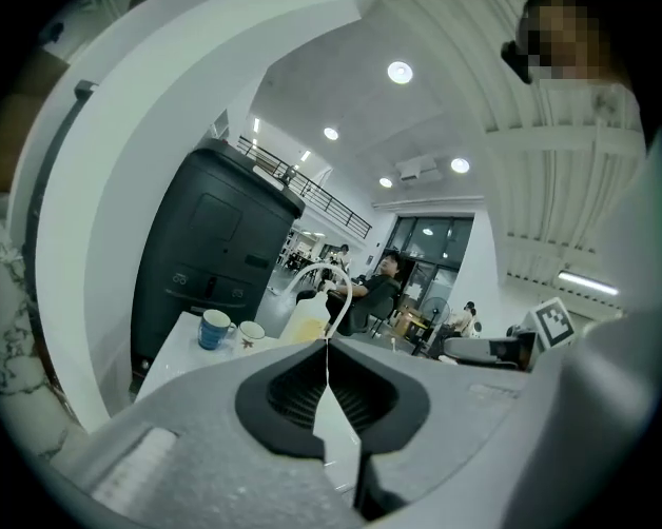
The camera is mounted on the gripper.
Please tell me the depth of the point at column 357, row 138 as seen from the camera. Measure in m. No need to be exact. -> 4.2
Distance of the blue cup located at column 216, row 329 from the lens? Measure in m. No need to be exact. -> 0.3
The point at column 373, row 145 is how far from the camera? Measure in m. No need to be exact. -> 4.3
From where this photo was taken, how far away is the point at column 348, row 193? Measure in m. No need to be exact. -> 6.5
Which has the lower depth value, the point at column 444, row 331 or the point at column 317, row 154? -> point at column 444, row 331
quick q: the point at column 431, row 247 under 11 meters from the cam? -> yes
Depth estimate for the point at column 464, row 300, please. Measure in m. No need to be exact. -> 3.5
